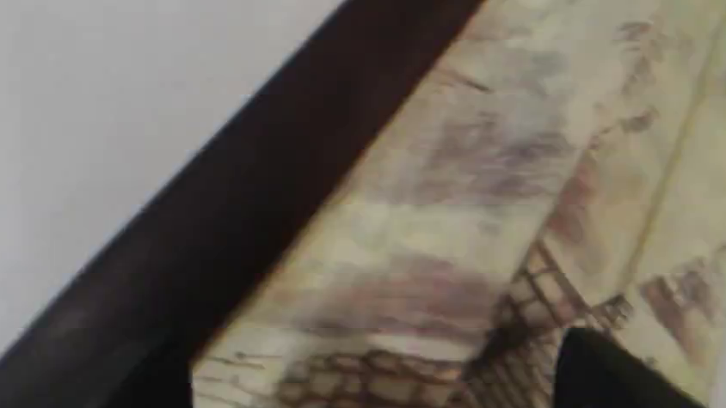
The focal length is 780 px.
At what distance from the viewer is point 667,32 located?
5.78 inches

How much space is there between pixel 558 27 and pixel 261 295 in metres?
0.07

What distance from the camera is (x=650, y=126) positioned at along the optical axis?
0.482 ft

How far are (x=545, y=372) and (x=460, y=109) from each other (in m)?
0.05

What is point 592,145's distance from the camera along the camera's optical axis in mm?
143

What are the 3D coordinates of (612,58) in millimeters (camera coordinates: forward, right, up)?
(142, 46, 27)

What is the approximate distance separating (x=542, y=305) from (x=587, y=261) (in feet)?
0.04

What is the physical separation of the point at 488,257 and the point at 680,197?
0.04 m

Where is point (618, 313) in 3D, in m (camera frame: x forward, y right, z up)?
(0.145, 0.047, -0.020)

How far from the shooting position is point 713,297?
0.473 ft

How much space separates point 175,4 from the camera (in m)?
0.15

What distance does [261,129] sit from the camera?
0.473 feet

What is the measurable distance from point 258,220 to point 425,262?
0.105 ft

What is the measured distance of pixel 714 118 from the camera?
149 millimetres

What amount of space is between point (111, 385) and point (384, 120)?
0.246 ft

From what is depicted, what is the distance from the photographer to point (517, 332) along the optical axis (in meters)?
0.14

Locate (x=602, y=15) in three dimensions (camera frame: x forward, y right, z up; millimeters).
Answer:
(144, 45, 35)

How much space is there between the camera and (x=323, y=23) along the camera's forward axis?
0.492ft
